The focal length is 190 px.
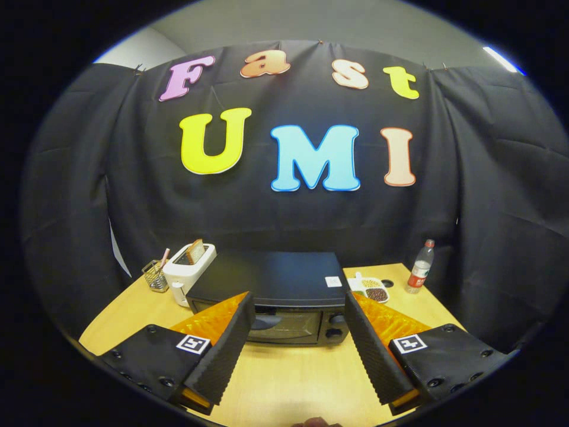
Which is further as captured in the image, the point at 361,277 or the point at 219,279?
the point at 361,277

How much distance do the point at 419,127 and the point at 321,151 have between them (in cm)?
52.7

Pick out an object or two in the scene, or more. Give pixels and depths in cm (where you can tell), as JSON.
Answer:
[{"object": "wire cup", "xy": [155, 276]}, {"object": "white toaster", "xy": [189, 270], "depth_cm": 45.6}, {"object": "black toaster oven", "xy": [274, 290], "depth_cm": 34.9}, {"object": "red-labelled bottle", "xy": [421, 268], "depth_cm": 47.5}, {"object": "wooden counter", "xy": [299, 379]}]

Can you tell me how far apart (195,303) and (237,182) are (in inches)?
21.37

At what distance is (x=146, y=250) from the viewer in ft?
2.60

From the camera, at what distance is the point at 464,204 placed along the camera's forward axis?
0.56 m

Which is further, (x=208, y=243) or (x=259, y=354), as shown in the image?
(x=208, y=243)

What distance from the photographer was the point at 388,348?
5.6cm

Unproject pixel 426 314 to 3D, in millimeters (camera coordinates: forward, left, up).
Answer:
(371, -417, -355)

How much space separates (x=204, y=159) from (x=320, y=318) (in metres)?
0.74

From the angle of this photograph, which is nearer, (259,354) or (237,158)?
(259,354)

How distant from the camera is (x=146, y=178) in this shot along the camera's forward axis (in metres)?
0.73

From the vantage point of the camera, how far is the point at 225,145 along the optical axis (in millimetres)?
704

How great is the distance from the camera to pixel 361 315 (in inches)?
3.78

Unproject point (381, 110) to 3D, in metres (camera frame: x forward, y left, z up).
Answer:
(0.650, -0.416, 0.535)

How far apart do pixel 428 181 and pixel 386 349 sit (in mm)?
878

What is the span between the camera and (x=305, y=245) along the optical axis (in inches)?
30.30

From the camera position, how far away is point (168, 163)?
72.0 centimetres
